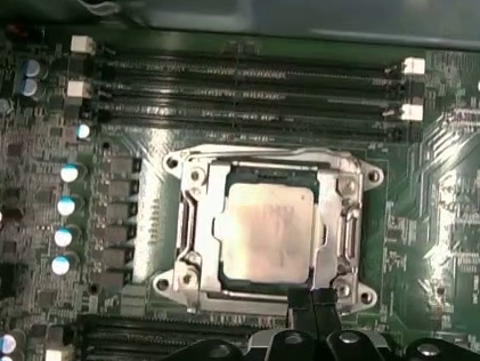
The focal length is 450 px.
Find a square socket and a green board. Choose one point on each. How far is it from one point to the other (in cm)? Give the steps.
Square socket: at (200, 239), depth ≈ 20.3 cm
Green board: at (469, 199), depth ≈ 21.1 cm
Difference in the image plane ≈ 12.5 cm
Depth difference = 21.1 − 20.3 = 0.8 cm
Straight-line distance = √(difference in the image plane² + depth difference²) = √(12.5² + 0.8²) = 12.5 cm
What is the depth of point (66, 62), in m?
0.21
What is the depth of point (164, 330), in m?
0.20
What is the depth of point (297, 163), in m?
0.21
